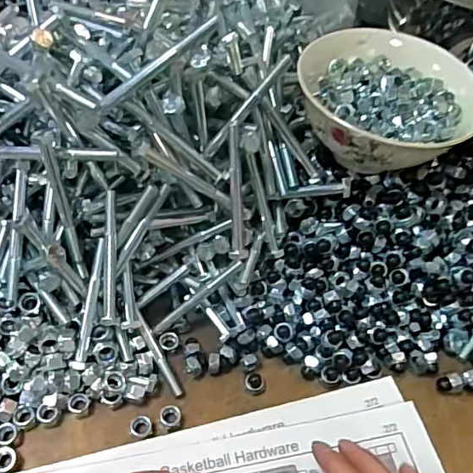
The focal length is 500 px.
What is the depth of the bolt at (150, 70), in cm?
35.0
